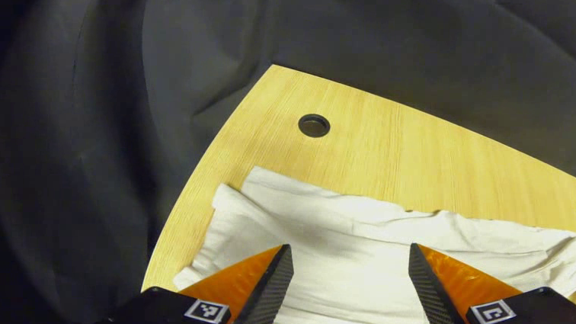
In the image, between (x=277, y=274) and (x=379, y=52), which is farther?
(x=379, y=52)

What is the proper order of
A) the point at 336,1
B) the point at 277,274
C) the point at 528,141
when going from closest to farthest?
the point at 277,274, the point at 336,1, the point at 528,141

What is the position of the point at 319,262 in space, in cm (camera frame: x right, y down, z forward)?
(3.5, 15.3, 30.0)

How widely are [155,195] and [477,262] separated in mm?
823

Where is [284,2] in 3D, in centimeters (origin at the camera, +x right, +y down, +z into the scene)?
(-2.8, -31.8, 35.1)

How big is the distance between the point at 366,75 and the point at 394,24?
0.147m

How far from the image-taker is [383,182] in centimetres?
38.0

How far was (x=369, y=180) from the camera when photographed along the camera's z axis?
15.00 inches

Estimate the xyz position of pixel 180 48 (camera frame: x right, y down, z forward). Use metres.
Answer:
(-0.210, -0.222, 0.371)

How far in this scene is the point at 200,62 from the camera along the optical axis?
0.407 meters

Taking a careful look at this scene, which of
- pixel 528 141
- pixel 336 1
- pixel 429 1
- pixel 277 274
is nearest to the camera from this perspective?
pixel 277 274

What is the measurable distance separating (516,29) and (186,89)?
59.4 centimetres

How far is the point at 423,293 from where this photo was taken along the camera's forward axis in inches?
3.70

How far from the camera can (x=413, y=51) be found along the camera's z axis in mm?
342

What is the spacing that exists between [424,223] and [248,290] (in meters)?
0.332

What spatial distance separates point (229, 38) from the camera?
39.5 cm

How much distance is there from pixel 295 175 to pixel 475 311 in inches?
13.17

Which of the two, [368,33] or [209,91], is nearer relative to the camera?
[368,33]

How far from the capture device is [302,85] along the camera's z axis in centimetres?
50.2

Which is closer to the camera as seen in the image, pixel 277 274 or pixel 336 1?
pixel 277 274

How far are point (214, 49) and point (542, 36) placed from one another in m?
0.575

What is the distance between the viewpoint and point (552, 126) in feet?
0.992

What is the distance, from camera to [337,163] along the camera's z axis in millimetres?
397
